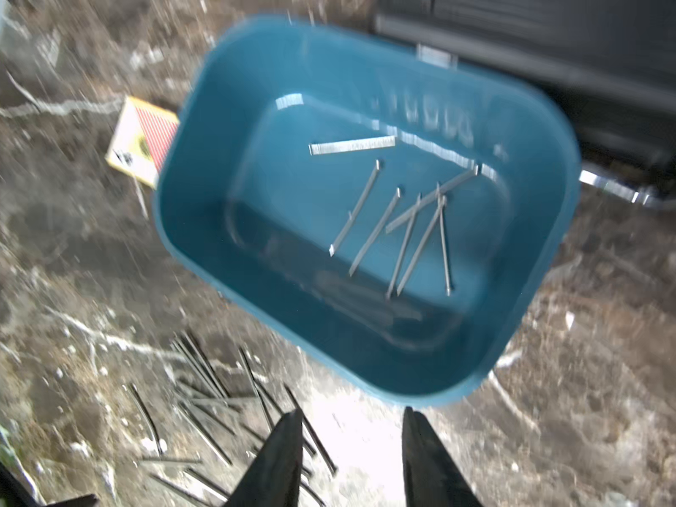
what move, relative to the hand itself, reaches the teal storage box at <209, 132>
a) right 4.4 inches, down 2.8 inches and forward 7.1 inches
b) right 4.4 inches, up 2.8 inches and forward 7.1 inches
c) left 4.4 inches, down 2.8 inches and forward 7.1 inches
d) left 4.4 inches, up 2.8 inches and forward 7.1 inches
d
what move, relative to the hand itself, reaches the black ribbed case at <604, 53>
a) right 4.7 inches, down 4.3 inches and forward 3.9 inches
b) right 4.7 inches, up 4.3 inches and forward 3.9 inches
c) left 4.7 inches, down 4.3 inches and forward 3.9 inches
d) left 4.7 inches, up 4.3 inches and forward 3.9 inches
b
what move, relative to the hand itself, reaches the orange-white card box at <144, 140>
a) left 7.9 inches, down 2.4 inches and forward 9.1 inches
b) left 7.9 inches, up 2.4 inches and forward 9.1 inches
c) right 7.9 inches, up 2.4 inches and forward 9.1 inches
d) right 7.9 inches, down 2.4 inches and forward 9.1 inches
b
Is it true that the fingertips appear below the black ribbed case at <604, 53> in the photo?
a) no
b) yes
b
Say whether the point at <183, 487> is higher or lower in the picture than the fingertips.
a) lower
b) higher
a
